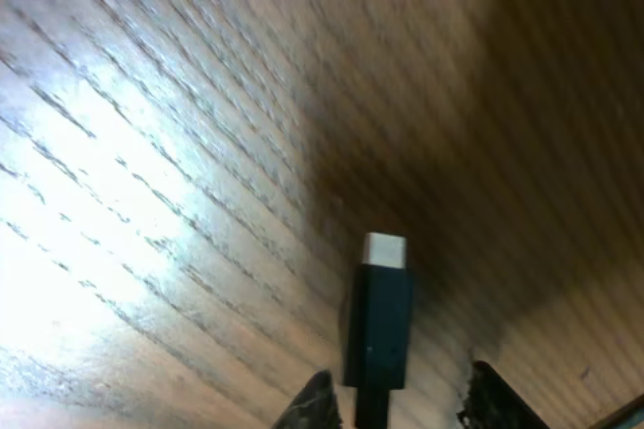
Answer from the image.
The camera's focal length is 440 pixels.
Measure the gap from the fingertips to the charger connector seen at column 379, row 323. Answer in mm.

20 mm.

